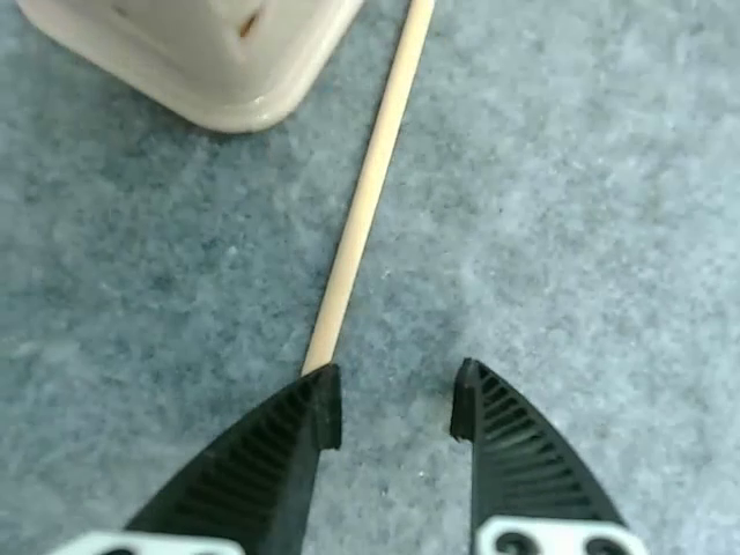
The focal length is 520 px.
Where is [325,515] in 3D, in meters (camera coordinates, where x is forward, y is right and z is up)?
(0.141, -0.016, -0.064)

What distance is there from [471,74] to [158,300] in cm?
11.2

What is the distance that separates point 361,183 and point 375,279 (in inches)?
1.11

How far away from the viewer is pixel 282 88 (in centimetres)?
14.6

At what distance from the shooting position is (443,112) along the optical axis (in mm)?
156

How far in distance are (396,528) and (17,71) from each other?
6.51 inches

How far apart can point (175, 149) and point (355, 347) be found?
0.076 m

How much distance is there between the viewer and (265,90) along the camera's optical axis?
0.143m

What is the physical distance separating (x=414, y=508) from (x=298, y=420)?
5.5cm

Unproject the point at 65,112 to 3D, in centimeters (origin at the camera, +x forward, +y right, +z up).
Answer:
(14.7, -9.0, 4.6)

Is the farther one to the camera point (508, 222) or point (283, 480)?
point (508, 222)

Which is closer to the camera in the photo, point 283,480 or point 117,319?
point 283,480

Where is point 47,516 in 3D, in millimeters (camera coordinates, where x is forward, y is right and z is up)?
(135, -87, -62)

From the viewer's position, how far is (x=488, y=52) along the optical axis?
15.9cm

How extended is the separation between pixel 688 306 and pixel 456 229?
73 millimetres

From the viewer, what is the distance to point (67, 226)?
5.66 inches

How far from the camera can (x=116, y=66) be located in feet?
0.472

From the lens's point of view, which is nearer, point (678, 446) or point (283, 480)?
point (283, 480)

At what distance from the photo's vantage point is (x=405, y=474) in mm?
144

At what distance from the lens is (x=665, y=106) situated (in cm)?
16.2

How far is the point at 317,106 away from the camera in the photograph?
15.3cm
